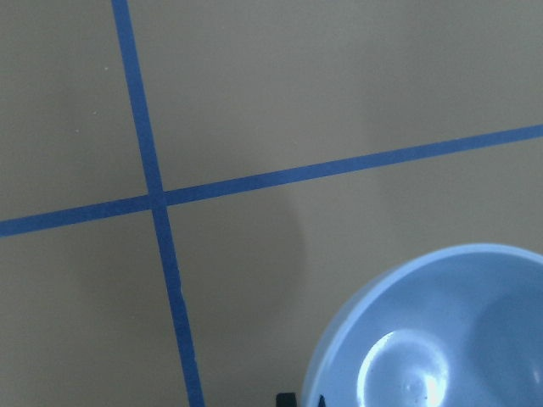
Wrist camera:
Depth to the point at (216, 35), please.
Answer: 277 millimeters
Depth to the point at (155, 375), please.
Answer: 272 millimeters
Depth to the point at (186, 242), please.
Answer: 274 millimeters
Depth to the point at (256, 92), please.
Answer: 282 millimeters
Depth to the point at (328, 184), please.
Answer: 292 millimeters
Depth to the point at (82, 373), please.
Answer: 263 millimeters
